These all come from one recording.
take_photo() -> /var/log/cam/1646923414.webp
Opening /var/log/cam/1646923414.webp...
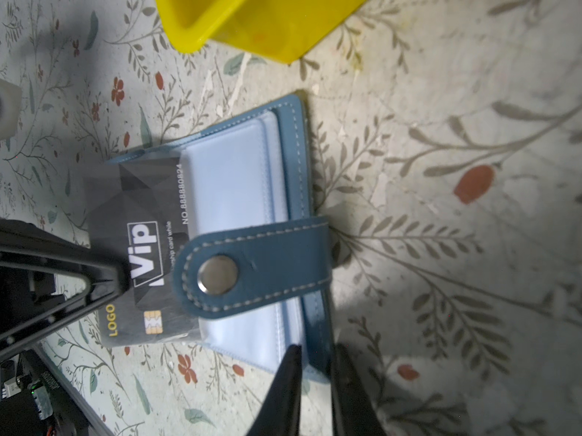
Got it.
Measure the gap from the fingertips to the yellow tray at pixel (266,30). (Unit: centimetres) 10.3 centimetres
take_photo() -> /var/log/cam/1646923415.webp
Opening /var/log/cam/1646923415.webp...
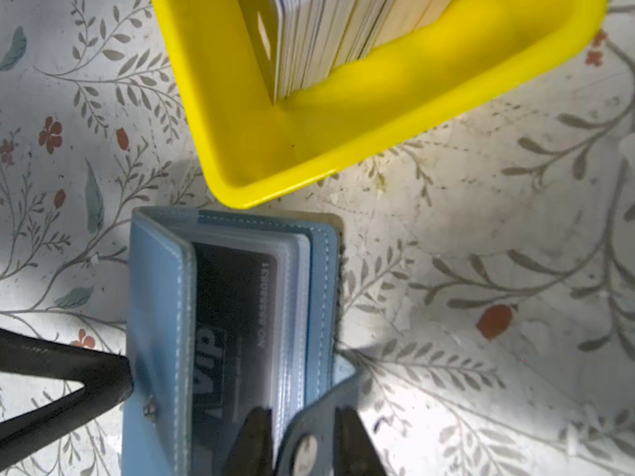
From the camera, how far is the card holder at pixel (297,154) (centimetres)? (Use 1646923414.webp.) 9.2 centimetres
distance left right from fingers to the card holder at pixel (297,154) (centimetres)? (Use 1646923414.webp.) 0.8 centimetres left
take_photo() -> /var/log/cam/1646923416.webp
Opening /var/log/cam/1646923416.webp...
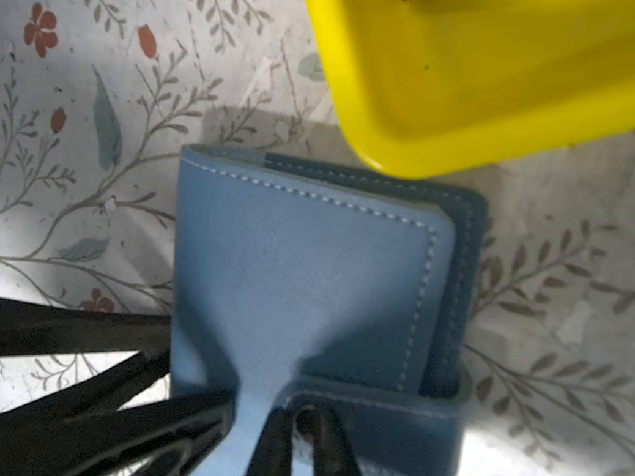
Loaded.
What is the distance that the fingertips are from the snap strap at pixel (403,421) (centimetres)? 2.2 centimetres
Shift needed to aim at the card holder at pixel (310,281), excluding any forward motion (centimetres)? 0.0 centimetres right / 2.8 centimetres up
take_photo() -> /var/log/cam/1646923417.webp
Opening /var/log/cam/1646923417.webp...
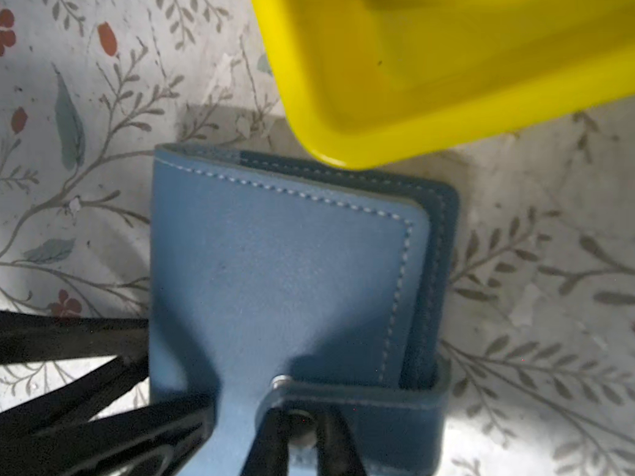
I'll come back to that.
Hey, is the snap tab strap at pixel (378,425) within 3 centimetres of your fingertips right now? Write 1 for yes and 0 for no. 1
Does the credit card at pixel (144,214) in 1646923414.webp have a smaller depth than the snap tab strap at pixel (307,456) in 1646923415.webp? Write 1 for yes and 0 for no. 0
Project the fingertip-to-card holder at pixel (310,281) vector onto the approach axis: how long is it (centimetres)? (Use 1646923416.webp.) 1.5 centimetres
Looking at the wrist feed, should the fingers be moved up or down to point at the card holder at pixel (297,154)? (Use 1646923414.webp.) Up
